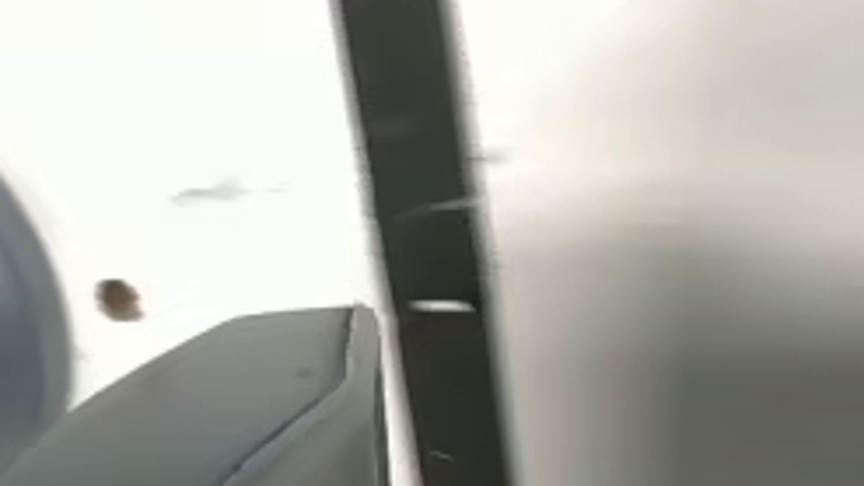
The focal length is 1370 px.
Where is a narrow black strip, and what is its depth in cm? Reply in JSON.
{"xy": [425, 239], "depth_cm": 23.8}
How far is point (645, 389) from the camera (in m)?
0.241
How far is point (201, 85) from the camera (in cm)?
23.5
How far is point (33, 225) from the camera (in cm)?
25.6
